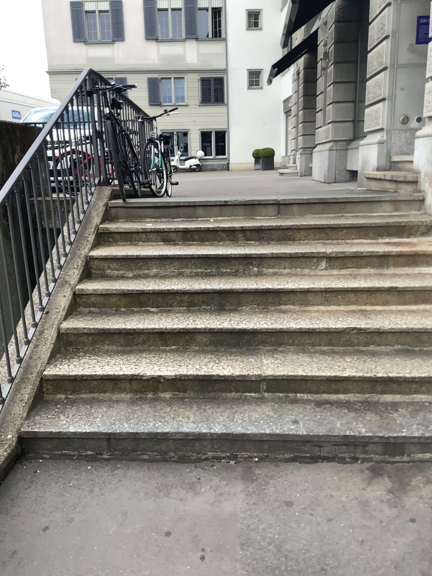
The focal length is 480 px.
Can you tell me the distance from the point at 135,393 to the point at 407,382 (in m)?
1.59

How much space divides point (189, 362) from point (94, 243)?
1.60 m

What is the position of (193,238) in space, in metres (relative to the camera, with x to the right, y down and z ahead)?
(-0.18, -0.35, 3.93)

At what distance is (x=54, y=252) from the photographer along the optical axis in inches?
137

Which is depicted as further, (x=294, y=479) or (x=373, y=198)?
(x=373, y=198)

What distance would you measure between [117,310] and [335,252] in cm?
170

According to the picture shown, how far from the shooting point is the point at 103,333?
3150 millimetres

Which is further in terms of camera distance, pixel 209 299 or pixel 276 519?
pixel 209 299

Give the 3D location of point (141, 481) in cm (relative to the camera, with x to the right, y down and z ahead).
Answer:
(-37, 100, 239)

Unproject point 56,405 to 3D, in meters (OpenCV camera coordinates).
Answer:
(-0.91, 0.71, 2.74)

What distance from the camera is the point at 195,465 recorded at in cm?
250

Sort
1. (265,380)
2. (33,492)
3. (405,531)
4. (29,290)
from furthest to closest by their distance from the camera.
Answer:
(29,290) → (265,380) → (33,492) → (405,531)

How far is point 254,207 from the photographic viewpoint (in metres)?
4.11

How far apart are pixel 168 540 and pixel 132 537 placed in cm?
15

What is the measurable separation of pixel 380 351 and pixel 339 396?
16.6 inches

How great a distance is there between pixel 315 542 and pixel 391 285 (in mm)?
1868

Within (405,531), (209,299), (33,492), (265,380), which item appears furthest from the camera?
(209,299)

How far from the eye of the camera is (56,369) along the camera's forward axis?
2.88 meters

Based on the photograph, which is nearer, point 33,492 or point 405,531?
point 405,531

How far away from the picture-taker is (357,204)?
3988 mm

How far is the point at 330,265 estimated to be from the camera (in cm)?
355

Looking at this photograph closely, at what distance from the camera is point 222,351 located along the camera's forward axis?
9.82ft

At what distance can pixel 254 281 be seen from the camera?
3418 millimetres
